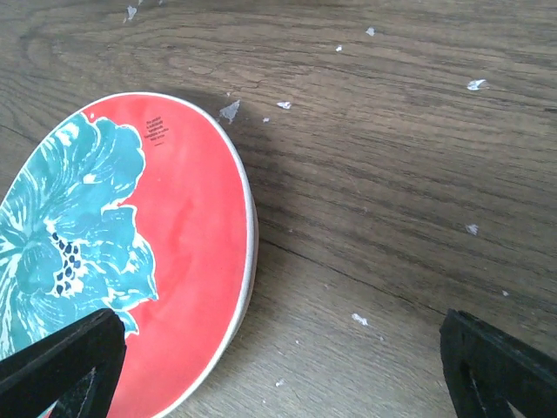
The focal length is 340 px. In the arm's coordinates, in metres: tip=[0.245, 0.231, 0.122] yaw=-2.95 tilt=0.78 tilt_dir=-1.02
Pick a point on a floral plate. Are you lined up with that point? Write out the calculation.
Floral plate: pixel (128, 217)
Where the gripper would land, going straight down: (343, 319)
Offset right in the picture: about -0.140 m
Offset up in the picture: about 0.065 m
Picture right, in the arm's axes = (cos(yaw), sin(yaw)) = (cos(-2.95), sin(-2.95)) = (-0.982, -0.190)
Picture up, in the arm's axes = (-sin(yaw), cos(yaw)) = (0.190, -0.982)
Move = offset right * picture right + offset up * picture up = -0.140 * (-0.982, -0.190) + 0.065 * (0.190, -0.982) = (0.150, -0.037) m
New position = tip + move = (0.245, 0.231) + (0.150, -0.037) = (0.395, 0.194) m
Distance to move = sqrt(0.150^2 + (-0.037)^2) = 0.154 m
Lined up (within 0.02 m)? 0.154 >= 0.02, so no
